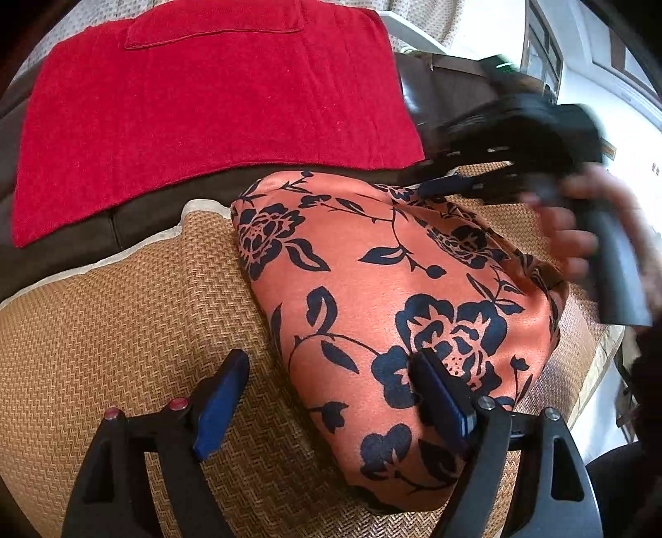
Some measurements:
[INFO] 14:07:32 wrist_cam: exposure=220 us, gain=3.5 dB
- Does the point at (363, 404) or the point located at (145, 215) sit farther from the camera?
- the point located at (145, 215)
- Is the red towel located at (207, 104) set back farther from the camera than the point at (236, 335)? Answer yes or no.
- yes
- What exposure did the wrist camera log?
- The wrist camera logged an exposure of 220 us.
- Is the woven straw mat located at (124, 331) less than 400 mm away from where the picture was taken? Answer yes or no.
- yes
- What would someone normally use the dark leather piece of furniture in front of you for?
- Sitting or lounging
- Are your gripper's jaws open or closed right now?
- They're open.
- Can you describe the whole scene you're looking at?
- A shiny orange cushion or cloth with a dark floral pattern lies on a tan woven mat, between the jaws of my gripper. Behind it, a red cloth is draped over the back of a dark leather sofa. On the right, a blurred hand holds a black device, with white walls and a window beyond it.
